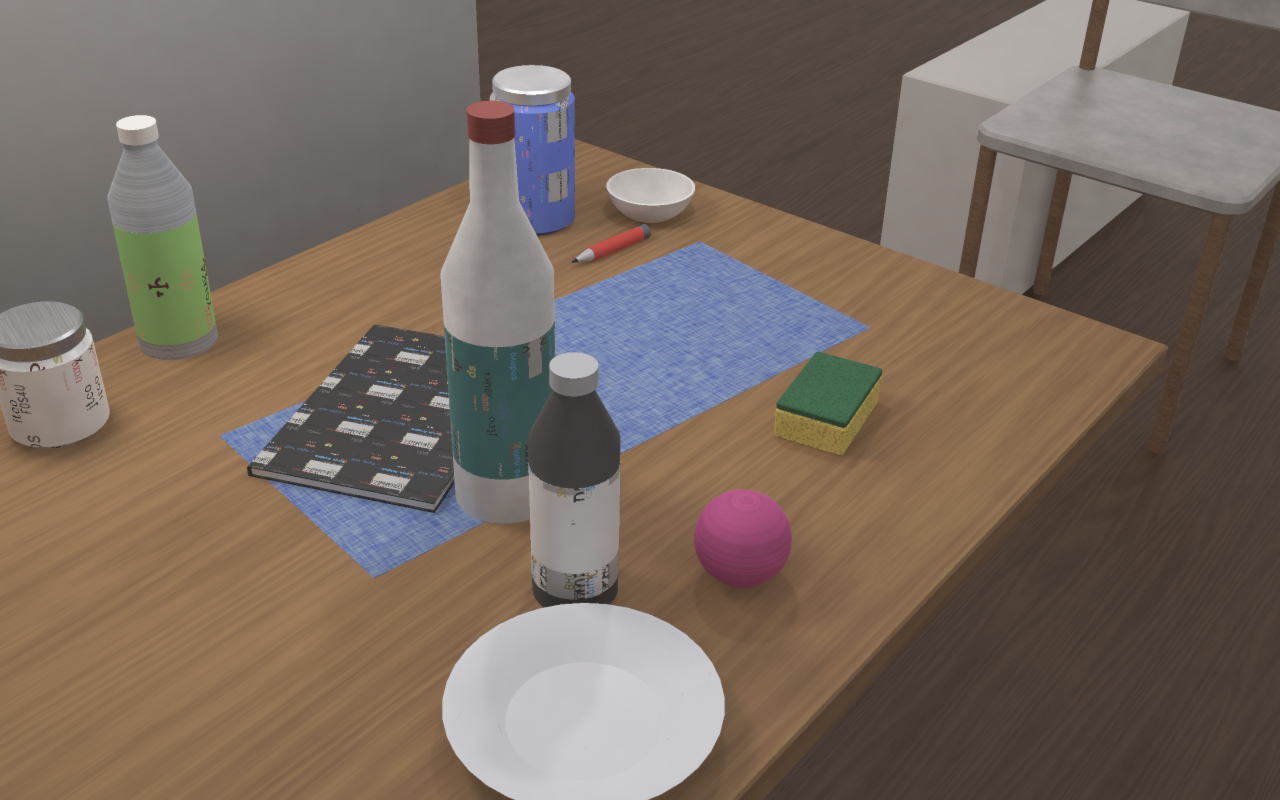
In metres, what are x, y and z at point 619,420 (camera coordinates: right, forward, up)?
(-0.017, 1.093, -0.017)

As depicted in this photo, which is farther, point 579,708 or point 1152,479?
point 1152,479

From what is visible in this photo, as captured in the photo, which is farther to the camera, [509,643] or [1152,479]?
[1152,479]

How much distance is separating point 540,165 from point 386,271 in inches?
7.15

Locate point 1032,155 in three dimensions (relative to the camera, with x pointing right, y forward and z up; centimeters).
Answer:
(62.1, 213.4, 38.7)

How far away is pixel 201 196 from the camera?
4.577 feet

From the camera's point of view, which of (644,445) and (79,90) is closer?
(644,445)

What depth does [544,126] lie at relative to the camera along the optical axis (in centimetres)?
129.7

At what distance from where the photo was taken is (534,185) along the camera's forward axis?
1328mm

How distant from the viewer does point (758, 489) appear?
3.350 feet

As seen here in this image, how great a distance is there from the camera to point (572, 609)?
2.876 feet

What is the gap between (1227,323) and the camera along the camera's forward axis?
102.17 inches

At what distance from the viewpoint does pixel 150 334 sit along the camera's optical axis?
114.3 cm

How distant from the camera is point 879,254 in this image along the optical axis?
134.8cm

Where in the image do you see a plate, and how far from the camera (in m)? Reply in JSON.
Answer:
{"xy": [583, 705], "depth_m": 0.829}

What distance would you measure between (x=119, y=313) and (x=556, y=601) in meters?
0.70

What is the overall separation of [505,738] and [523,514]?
21.2cm

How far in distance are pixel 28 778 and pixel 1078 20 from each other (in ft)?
8.41
